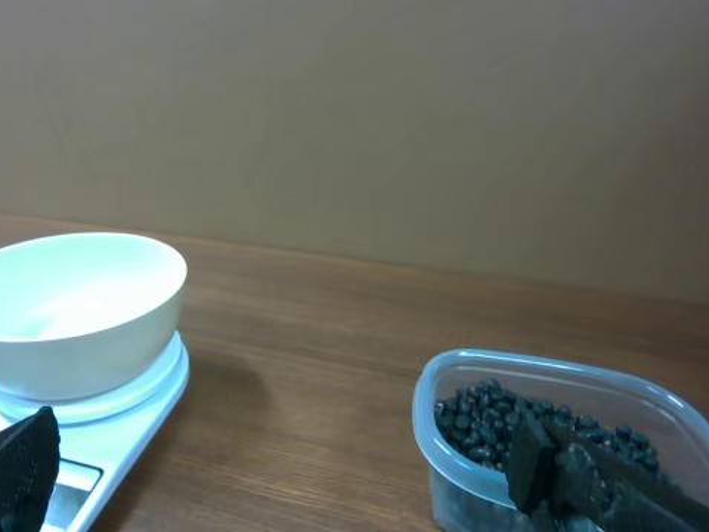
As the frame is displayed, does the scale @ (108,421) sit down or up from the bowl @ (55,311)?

down

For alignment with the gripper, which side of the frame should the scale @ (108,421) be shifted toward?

right

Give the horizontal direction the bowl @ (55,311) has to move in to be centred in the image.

right

